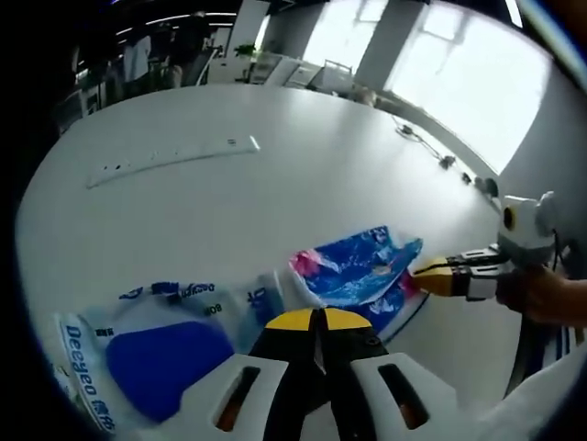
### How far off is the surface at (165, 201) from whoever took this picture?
Relative to the camera, the surface at (165, 201) sits at a depth of 17.0 cm.

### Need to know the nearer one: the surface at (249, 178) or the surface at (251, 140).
Between the surface at (249, 178) and the surface at (251, 140), the one closer to the camera is the surface at (249, 178).

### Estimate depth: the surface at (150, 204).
The depth of the surface at (150, 204) is 16.1 cm.

